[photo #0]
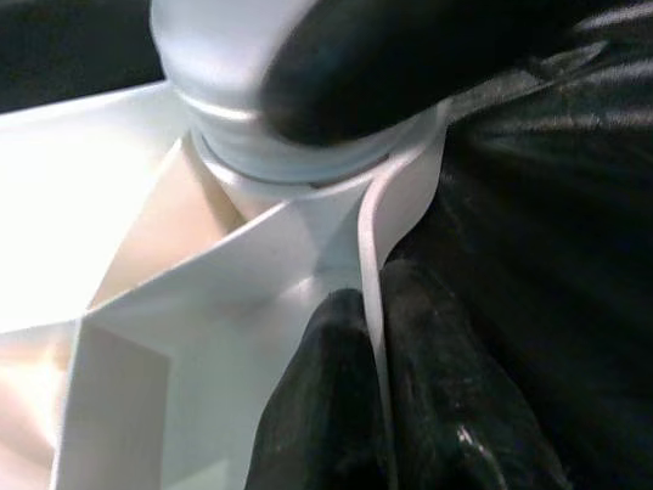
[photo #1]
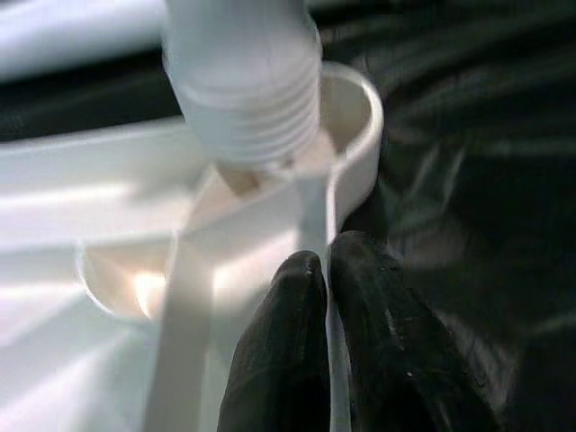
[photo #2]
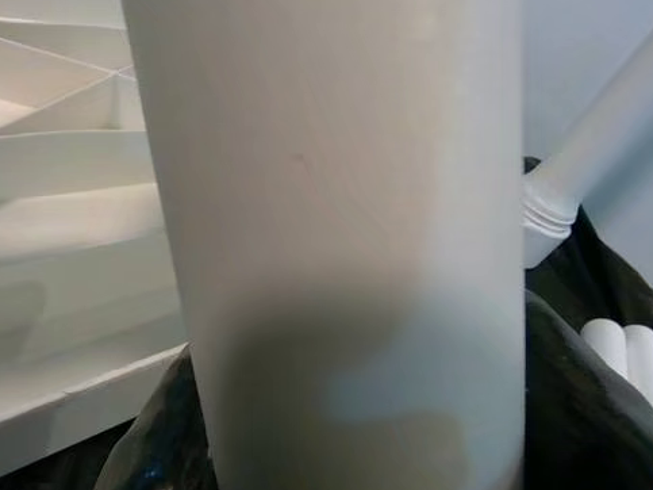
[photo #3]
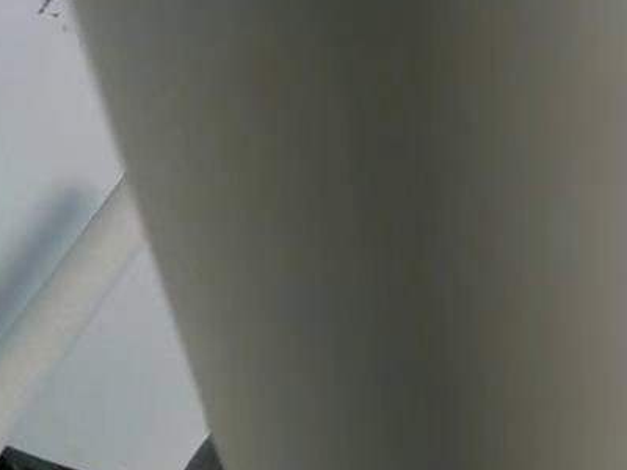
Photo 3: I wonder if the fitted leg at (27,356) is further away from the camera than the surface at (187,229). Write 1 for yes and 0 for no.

1

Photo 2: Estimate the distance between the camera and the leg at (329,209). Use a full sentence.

The camera is separated from the leg at (329,209) by 5.4 centimetres.

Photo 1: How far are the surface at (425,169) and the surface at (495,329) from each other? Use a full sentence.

Between the surface at (425,169) and the surface at (495,329), the distance is 6.5 centimetres.

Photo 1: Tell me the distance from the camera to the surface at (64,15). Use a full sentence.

Seen from the camera, the surface at (64,15) lies at a depth of 21.4 centimetres.

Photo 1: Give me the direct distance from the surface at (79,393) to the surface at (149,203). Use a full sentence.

The actual distance between the surface at (79,393) and the surface at (149,203) is close to 8.8 centimetres.

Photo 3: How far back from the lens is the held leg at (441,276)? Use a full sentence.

The held leg at (441,276) has a depth from the camera of 4.7 centimetres.

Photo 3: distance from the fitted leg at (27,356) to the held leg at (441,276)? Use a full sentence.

Measured point to point, the fitted leg at (27,356) and the held leg at (441,276) are 42.2 centimetres apart.

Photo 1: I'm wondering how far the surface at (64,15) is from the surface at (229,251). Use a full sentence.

From the surface at (229,251) to the surface at (64,15) it is 18.4 centimetres.

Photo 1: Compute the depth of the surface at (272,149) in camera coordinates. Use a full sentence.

From where the picture was taken, the surface at (272,149) is about 12.4 centimetres away.

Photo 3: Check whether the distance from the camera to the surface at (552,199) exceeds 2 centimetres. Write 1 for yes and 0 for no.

1

